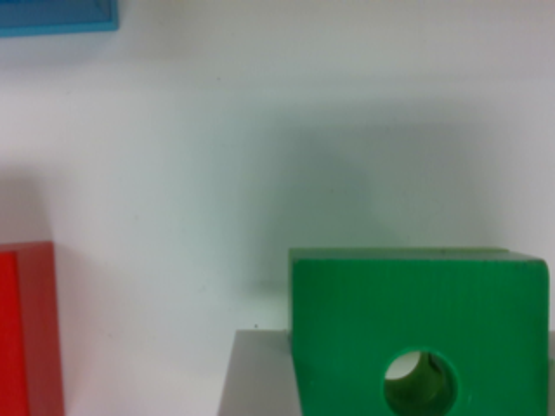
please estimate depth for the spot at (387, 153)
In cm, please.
17.2 centimeters
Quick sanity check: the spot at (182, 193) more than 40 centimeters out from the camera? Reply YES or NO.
NO
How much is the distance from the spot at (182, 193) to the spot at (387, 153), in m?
0.067 meters
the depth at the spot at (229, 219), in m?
0.169 meters
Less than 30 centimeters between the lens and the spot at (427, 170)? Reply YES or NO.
YES
